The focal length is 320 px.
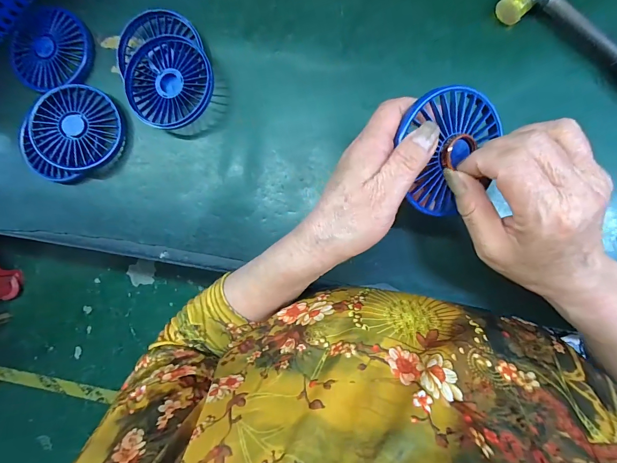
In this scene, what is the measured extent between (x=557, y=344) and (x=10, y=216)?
541 mm

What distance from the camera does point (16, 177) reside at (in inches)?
14.89

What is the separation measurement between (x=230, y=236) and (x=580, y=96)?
13.63 inches

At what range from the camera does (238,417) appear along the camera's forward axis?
0.583 ft

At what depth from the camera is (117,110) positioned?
13.26 inches

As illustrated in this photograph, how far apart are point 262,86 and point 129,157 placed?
16.2 centimetres

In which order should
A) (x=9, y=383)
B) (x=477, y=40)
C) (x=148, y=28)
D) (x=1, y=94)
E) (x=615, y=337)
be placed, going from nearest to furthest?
1. (x=615, y=337)
2. (x=477, y=40)
3. (x=148, y=28)
4. (x=1, y=94)
5. (x=9, y=383)

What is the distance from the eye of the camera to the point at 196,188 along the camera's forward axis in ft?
1.094

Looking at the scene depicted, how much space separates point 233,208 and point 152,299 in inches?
35.74

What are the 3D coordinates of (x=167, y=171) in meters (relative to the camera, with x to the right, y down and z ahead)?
(-0.147, -0.063, 0.337)

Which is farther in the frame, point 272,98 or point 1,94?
point 1,94

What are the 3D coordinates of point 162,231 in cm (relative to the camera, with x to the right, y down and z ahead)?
(-15.3, 0.0, 33.8)

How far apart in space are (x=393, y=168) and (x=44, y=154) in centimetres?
34.9

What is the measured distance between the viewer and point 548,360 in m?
0.209

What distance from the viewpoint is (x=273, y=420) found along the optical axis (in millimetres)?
177

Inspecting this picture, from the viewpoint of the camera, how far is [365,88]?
12.32 inches

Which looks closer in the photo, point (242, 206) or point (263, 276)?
point (263, 276)

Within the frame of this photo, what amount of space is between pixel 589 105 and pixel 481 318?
0.710 ft

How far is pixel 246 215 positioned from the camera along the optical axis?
0.327 metres

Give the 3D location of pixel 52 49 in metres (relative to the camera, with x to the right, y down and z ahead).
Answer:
(-0.269, -0.191, 0.339)

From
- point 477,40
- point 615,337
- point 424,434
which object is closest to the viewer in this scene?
point 424,434

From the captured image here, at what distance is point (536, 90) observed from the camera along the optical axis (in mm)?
292

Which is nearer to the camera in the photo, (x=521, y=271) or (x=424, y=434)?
(x=424, y=434)
